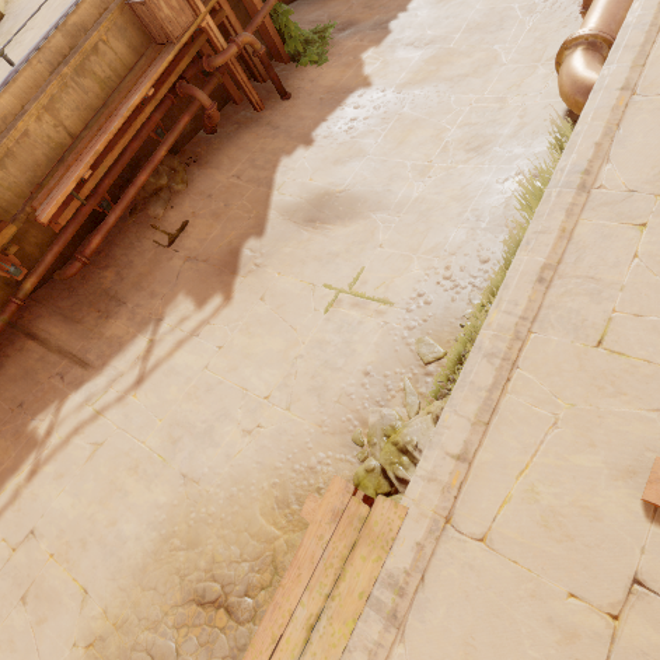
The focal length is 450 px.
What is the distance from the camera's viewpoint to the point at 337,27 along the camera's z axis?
9.79 meters

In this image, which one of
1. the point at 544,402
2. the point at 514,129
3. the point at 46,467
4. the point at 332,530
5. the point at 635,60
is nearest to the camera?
the point at 544,402

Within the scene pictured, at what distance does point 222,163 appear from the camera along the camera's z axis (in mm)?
7900

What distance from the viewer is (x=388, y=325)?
513 cm

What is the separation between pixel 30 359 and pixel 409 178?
6103 millimetres

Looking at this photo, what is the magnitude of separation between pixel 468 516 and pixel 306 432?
2.00m

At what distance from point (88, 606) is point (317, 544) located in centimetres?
261

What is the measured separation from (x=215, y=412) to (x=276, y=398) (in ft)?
2.55

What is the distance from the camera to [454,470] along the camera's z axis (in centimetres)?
328

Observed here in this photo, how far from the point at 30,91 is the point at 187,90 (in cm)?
228

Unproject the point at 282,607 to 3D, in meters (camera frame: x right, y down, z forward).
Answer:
(-0.37, 2.14, 3.42)

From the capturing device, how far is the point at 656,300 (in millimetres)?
3298

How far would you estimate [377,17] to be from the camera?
9.63 meters

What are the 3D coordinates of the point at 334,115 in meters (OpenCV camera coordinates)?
(0.06, -3.78, 7.97)

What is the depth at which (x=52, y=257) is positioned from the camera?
6.73 m

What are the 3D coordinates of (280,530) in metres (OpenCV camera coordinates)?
(-0.46, 1.85, 4.10)

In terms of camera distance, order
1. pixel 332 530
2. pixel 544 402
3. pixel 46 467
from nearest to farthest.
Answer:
pixel 544 402 < pixel 332 530 < pixel 46 467

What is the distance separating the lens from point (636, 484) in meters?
2.84

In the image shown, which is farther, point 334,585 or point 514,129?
point 514,129

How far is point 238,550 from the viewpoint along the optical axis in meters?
4.12

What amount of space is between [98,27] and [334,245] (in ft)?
15.5

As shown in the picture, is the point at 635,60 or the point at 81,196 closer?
the point at 635,60

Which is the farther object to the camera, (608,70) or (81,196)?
(81,196)
